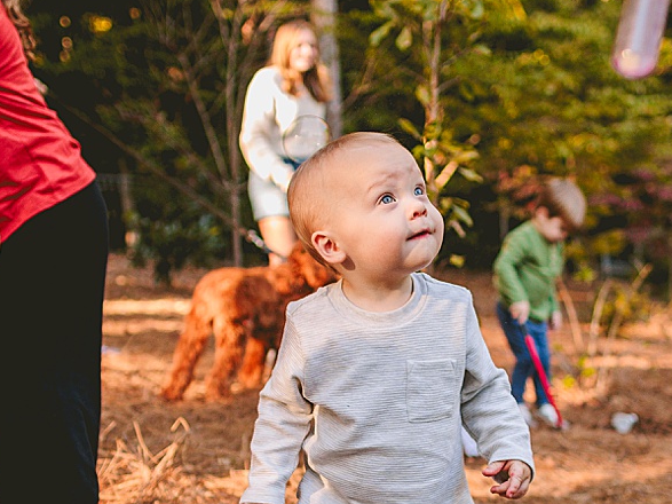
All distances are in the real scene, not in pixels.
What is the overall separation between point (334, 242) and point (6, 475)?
4.79 feet

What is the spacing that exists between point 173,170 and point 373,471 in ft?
37.9

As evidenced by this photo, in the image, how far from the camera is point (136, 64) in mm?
13030

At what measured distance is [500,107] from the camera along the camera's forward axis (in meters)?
10.3

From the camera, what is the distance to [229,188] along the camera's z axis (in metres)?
9.63

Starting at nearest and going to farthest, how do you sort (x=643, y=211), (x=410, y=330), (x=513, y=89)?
(x=410, y=330) → (x=513, y=89) → (x=643, y=211)

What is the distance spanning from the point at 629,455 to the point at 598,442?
0.23 metres

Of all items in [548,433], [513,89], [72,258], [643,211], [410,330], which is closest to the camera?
[410,330]

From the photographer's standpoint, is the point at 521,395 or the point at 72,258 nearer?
the point at 72,258

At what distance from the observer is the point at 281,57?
5060mm

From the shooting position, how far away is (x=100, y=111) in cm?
1207

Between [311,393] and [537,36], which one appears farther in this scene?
[537,36]

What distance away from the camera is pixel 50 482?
2.80m

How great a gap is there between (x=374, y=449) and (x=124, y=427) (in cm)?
303

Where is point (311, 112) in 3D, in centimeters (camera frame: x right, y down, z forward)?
(-13, -75, 519)

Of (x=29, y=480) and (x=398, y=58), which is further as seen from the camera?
(x=398, y=58)

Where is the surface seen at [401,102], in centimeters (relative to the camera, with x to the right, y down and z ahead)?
(96, -215, 1381)

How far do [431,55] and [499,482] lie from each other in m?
3.39

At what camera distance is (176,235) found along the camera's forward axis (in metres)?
11.9

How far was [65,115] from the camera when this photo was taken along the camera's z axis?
14.5 metres

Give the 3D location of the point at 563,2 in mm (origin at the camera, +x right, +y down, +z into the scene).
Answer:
(2675, -2890, 11114)

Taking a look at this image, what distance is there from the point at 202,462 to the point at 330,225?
250 centimetres

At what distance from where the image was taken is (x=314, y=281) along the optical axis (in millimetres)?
5189
